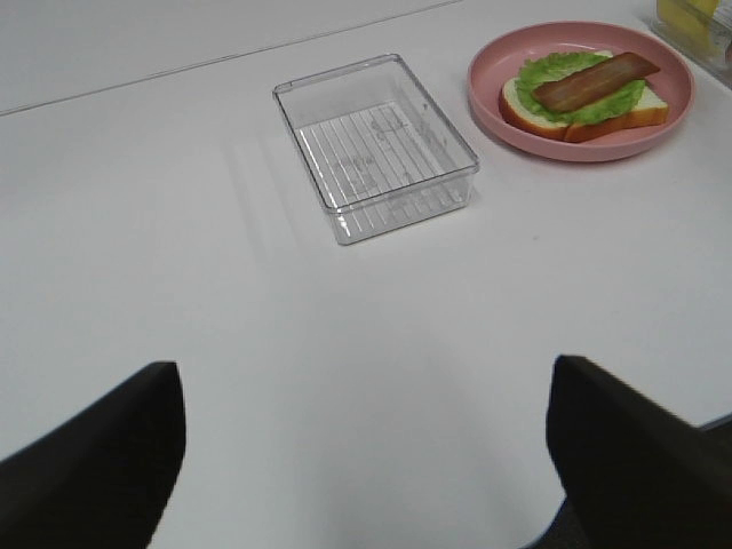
Estimate the camera's range to the spot at pixel (691, 154). Roughly is fine. Reply in plain English.
51 centimeters or so.
Estimate the camera's range to the spot at pixel (134, 504). Roughly is fine. Reply in plain English.
10 centimeters or so.
Estimate the camera's range to the spot at pixel (149, 469). Roughly is fine. Reply in plain English.
10 centimeters or so.
Estimate the camera's range to the spot at pixel (555, 255). Roughly is fine. Reply in plain English.
45 centimeters or so.
Estimate the camera's range to the spot at pixel (181, 426). Roughly is fine. Reply in plain English.
12 centimeters or so.
Estimate the camera's range to the spot at pixel (389, 526). Roughly is fine. Reply in plain English.
33 centimeters or so.
How far does the camera sit from the spot at pixel (514, 313)? Roughly is fine. Reply in plain English.
It's about 42 centimeters away.
need distance the spot at pixel (149, 469) to the spot at pixel (389, 526)
Roughly is fine. Reply in plain English.
Just about 26 centimeters.
